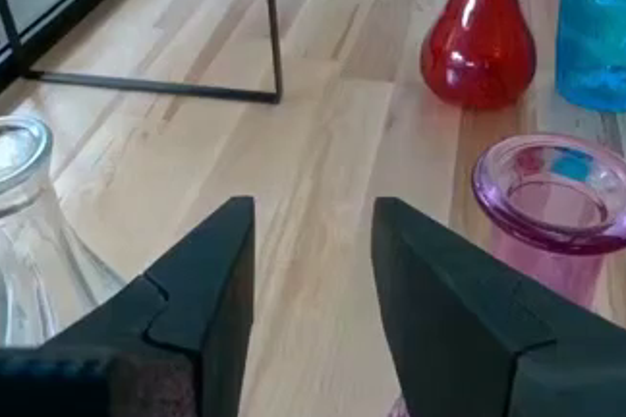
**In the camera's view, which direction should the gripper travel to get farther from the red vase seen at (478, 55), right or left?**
Left.

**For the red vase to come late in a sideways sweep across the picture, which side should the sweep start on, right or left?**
Left.

